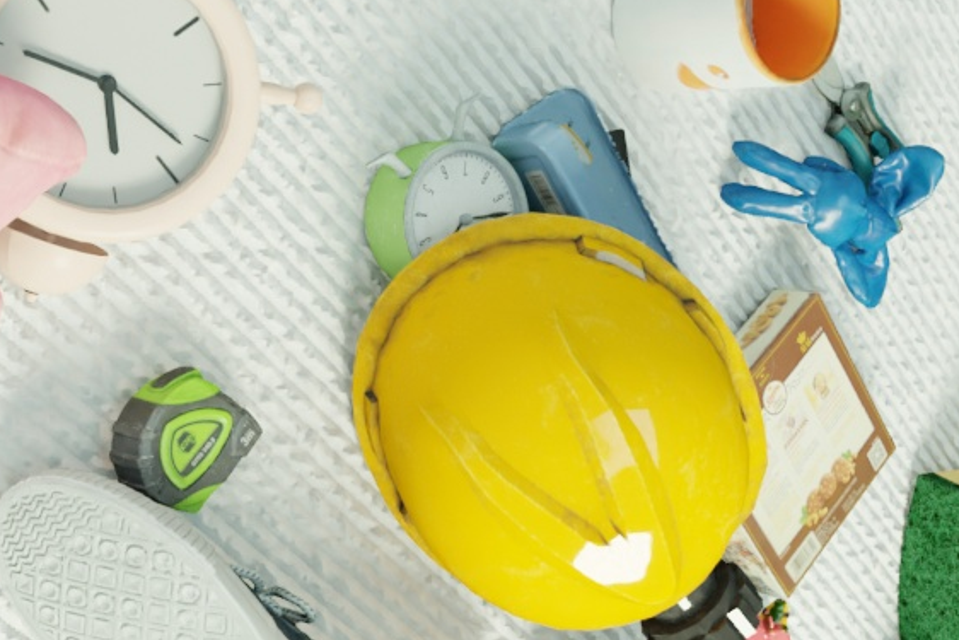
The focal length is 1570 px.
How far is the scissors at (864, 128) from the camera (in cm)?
104.8
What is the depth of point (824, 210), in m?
0.971
